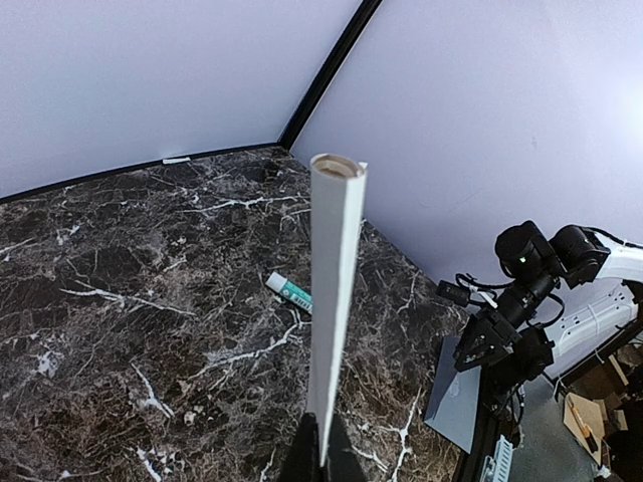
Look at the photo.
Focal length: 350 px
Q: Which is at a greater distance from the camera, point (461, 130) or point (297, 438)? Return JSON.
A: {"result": "point (461, 130)"}
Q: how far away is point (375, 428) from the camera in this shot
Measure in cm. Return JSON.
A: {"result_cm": 41.0}
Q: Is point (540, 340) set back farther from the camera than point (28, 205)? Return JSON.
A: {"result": true}
